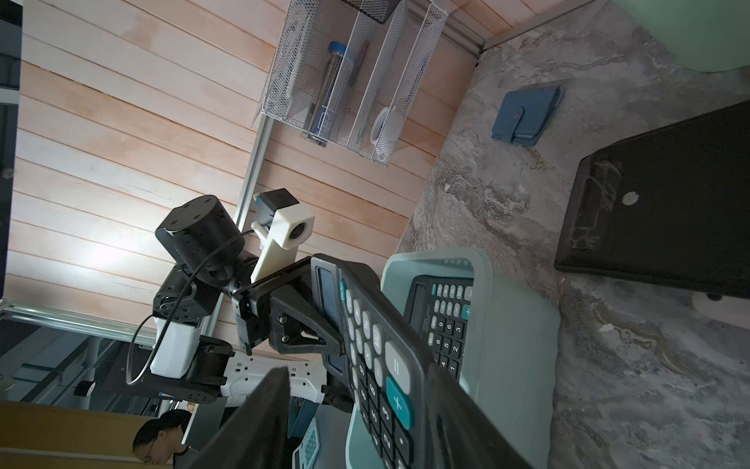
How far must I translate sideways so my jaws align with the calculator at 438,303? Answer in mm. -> 107 millimetres right.
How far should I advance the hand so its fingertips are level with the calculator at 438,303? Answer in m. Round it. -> 0.22 metres.
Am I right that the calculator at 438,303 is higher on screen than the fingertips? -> Yes.
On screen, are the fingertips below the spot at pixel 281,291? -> Yes.
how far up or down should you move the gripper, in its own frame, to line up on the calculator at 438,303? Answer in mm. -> 159 millimetres down.
